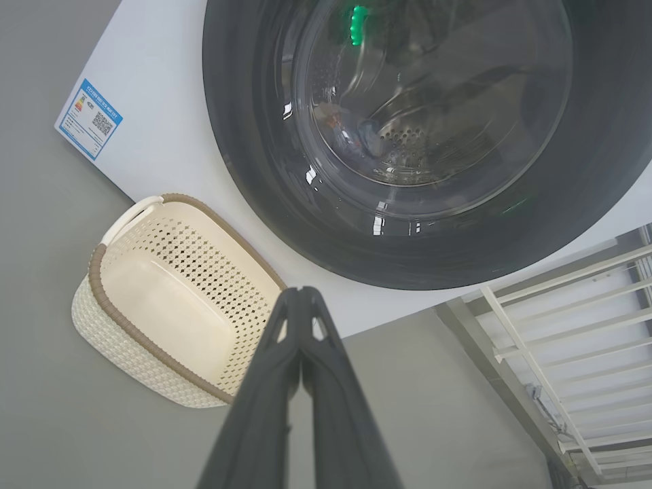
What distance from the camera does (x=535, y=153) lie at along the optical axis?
0.36m

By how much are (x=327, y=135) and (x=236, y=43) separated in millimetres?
151

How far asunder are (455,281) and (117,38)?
518 millimetres

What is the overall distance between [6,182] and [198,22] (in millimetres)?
329

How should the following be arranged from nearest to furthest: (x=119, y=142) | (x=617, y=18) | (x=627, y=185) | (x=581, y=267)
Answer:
(x=617, y=18) < (x=627, y=185) < (x=119, y=142) < (x=581, y=267)

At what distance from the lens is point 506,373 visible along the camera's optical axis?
157.8cm

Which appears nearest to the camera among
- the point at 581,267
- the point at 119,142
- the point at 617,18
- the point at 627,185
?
the point at 617,18

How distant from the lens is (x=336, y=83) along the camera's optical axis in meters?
0.40

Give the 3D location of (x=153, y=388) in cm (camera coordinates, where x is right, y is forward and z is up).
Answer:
(-22.1, 41.5, -18.5)

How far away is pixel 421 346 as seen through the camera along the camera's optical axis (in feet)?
3.92

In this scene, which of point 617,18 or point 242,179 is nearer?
point 617,18

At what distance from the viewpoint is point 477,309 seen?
153.3 cm

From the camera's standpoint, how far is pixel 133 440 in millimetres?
391

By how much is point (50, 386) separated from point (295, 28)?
0.48m

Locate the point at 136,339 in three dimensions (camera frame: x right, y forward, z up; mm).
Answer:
(-194, 330, -98)

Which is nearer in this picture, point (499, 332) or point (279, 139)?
point (279, 139)

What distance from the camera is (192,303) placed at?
54.9cm

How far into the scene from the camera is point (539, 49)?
0.32m

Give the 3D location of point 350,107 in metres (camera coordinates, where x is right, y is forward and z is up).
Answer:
(0.030, 0.410, 0.169)

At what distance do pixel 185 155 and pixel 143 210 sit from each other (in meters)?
0.10

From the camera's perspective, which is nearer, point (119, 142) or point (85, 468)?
point (85, 468)

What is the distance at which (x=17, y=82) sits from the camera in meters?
0.46

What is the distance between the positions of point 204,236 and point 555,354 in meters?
1.54
